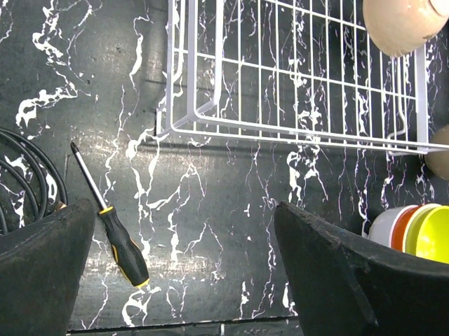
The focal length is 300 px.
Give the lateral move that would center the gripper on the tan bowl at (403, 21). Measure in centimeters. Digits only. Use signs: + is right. 27.7
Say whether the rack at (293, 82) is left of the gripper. no
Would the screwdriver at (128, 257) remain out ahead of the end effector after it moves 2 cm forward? yes
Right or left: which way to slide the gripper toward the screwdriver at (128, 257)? left
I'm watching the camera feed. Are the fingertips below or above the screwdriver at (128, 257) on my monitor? above
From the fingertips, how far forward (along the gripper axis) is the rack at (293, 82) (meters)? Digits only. 0.279
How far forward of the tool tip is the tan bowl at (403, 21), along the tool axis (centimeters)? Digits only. 31.1
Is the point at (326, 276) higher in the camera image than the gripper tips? no
